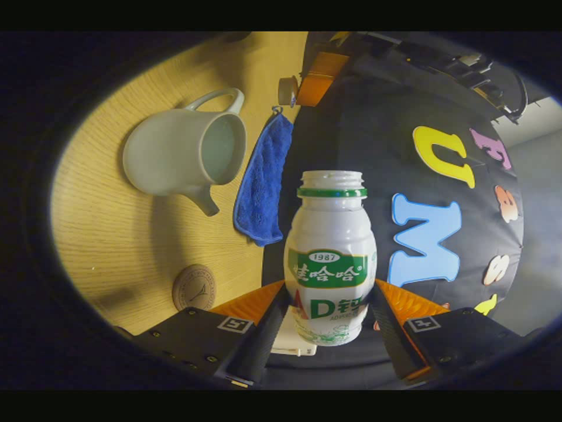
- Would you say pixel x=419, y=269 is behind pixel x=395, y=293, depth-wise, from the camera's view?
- Yes
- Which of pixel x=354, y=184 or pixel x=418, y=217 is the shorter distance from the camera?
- Pixel x=354, y=184
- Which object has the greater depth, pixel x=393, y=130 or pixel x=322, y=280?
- Pixel x=393, y=130
